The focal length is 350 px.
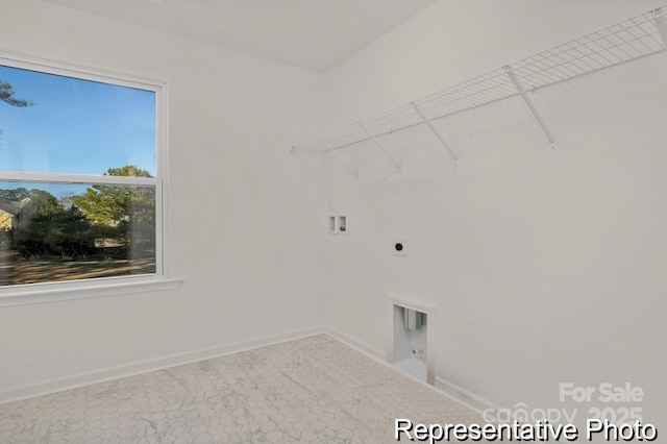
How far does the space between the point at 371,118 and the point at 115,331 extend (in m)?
2.26

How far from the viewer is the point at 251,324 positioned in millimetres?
2877

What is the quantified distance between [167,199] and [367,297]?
5.42 ft

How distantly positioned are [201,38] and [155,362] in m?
2.35

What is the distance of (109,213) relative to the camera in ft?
7.99

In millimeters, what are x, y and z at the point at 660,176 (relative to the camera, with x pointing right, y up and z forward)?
(1228, 170, 1330)

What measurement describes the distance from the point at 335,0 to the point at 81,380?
2853 mm

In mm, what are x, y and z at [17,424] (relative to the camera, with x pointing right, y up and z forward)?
(-1644, -1054, 1839)

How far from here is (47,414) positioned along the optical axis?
6.33ft

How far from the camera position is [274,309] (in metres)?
2.98

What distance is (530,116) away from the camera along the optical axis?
1715 mm

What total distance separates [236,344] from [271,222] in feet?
3.31

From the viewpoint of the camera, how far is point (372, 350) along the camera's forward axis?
8.81 feet

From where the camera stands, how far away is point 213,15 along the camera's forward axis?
90.3 inches

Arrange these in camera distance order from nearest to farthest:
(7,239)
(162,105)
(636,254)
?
(636,254) → (7,239) → (162,105)

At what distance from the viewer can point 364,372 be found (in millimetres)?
2402

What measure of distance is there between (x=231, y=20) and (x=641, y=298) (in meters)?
2.68

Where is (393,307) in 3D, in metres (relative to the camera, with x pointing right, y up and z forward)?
(0.43, -0.61, 2.51)

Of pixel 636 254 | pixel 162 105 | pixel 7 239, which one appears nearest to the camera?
pixel 636 254

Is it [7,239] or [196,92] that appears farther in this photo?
[196,92]

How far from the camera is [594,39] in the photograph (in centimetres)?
143

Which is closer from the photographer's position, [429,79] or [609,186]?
[609,186]
